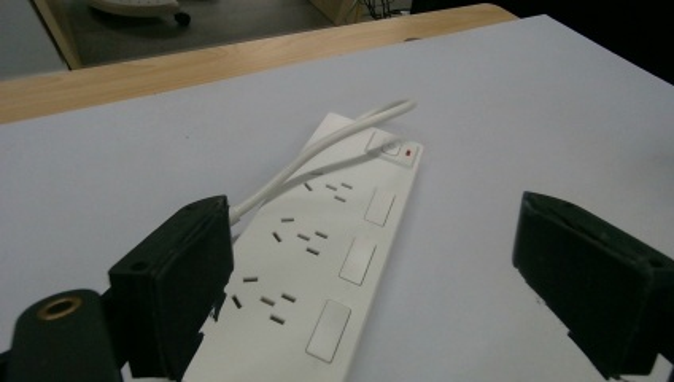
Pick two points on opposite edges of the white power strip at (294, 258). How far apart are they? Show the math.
Actual size ≈ 8.5 cm
Edges: (238, 238), (375, 288)
Apparent size = √((375 − 238)² + (288 − 238)²) = 146 px
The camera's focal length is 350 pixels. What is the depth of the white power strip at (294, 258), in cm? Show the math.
Depth = focal length × actual size / apparent size = 350 × 8.5 / 146 = 20.4 cm
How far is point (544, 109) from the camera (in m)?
0.380
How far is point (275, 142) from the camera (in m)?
0.293
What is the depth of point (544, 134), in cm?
34.9
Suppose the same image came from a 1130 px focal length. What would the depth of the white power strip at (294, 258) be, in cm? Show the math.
Depth = focal length × actual size / apparent size = 1130 × 8.5 / 146 = 65.8 cm
